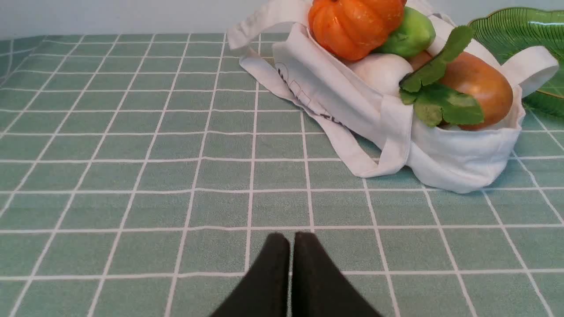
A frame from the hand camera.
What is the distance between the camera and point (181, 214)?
I'd say 12.1 in.

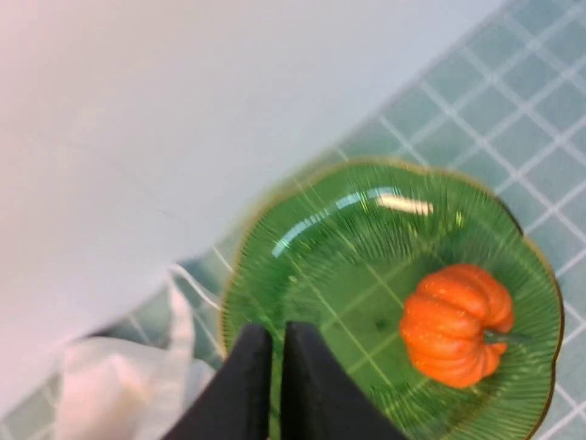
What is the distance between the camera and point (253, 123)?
I'd say 15.4 in.

